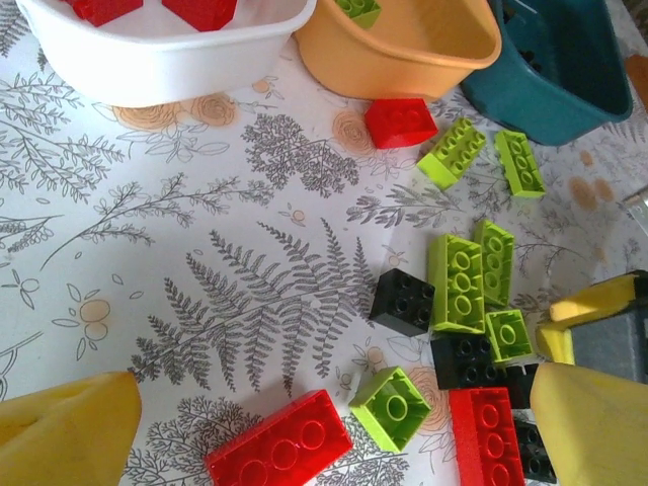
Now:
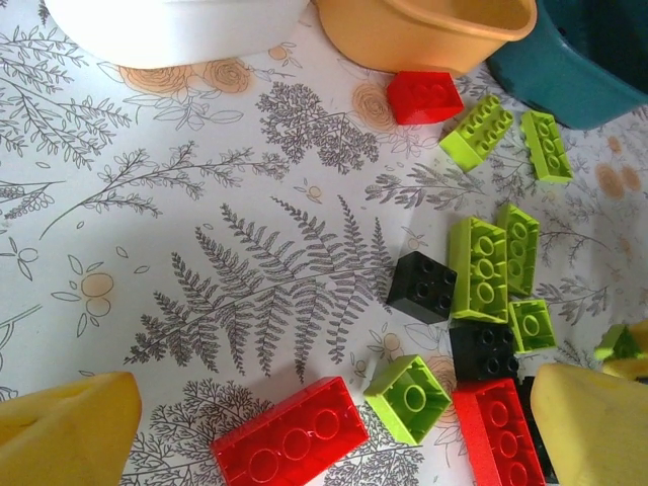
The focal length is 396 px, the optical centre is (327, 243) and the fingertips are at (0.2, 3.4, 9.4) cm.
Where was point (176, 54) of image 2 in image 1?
[165, 92]
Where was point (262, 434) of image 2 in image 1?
[252, 446]
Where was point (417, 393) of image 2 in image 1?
[399, 403]
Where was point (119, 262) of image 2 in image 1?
[115, 289]
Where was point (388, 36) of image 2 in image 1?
[363, 69]
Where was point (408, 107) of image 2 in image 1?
[385, 132]
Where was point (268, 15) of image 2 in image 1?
[250, 53]
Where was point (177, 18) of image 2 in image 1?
[165, 61]
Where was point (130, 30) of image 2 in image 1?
[121, 76]
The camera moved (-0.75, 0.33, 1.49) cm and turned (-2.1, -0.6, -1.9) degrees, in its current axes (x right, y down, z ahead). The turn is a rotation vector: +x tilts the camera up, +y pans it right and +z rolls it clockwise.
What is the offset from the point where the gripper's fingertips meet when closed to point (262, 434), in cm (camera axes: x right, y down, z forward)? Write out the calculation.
Same point in image 1: (252, 446)
Lens distortion: small
Corrected for the turn = (252, 446) rotated by (2.1, 0.6, 1.9) degrees = (251, 425)
Parallax in x = 251 - 262 = -11 px
Pixels from centre = 251 - 327 = -76 px
Depth = (focal length * move right - pixels from centre * move ahead) / parallax = (396 * (-0.75) - (-76) * 1.49) / (-11) = (-297 - (-113.24)) / (-11) = -183.76 / (-11) = 16.7 cm
Right of the camera = (x - centre x) * depth / focal length = (262 - 327) * 16.7 / 396 = -2.7 cm
Down from the camera = (y - centre y) * depth / focal length = (434 - 243) * 16.7 / 396 = 8.1 cm
Offset = (right, down, depth) - fingertips = (-2.7, 8.1, 16.7) - (0.2, 3.4, 9.4) = (-2.9, 4.7, 7.3) cm
Between the fingers? no
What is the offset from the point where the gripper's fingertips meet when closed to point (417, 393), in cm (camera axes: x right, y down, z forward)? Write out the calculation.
Same point in image 1: (399, 403)
Lens distortion: small
Corrected for the turn = (399, 403) rotated by (2.1, 0.6, 1.9) degrees = (397, 389)
Parallax in x = 397 - 417 = -20 px
Pixels from centre = 397 - 327 = 70 px
Depth = (focal length * move right - pixels from centre * move ahead) / parallax = (396 * (-0.75) - 70 * 1.49) / (-20) = (-297 - 104.3) / (-20) = -401.3 / (-20) = 20.1 cm
Right of the camera = (x - centre x) * depth / focal length = (417 - 327) * 20.1 / 396 = 4.6 cm
Down from the camera = (y - centre y) * depth / focal length = (393 - 243) * 20.1 / 396 = 7.6 cm
Offset = (right, down, depth) - fingertips = (4.6, 7.6, 20.1) - (0.2, 3.4, 9.4) = (4.4, 4.2, 10.7) cm
Between the fingers? no
